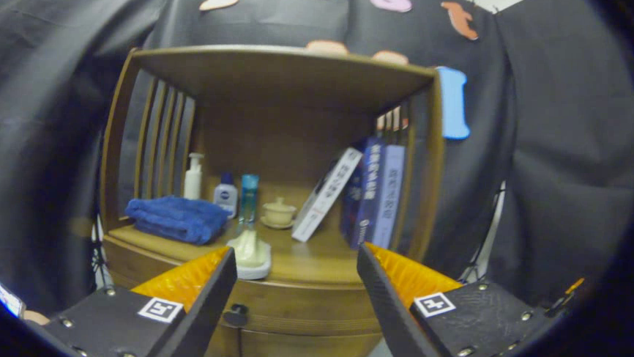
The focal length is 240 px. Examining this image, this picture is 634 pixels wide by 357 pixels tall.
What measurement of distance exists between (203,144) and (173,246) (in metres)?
0.388

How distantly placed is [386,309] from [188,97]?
0.698 meters

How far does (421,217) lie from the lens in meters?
0.348

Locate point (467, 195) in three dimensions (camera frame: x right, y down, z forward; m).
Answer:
(0.544, 0.082, 0.743)

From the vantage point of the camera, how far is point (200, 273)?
105mm

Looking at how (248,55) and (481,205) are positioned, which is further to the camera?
(481,205)

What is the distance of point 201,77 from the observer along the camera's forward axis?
422mm

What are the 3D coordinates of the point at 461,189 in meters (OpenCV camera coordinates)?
(0.509, 0.056, 0.734)

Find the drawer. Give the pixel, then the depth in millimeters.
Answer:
(291,308), 321 millimeters

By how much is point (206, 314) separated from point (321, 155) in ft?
1.979

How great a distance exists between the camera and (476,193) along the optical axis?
755 mm

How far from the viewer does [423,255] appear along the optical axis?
1.083 ft

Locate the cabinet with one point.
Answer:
(277, 353)

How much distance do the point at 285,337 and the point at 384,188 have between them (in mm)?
363

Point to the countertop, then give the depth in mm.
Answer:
(321, 262), 408 mm

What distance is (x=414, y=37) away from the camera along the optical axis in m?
0.691

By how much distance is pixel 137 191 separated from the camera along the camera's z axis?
0.394 meters

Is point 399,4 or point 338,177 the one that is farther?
point 399,4

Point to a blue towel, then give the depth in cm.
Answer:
[178,219], 37.1 cm

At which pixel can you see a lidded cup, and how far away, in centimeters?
(279, 212), 54.8 centimeters

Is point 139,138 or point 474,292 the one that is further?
point 139,138

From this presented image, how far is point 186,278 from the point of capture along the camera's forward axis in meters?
0.096
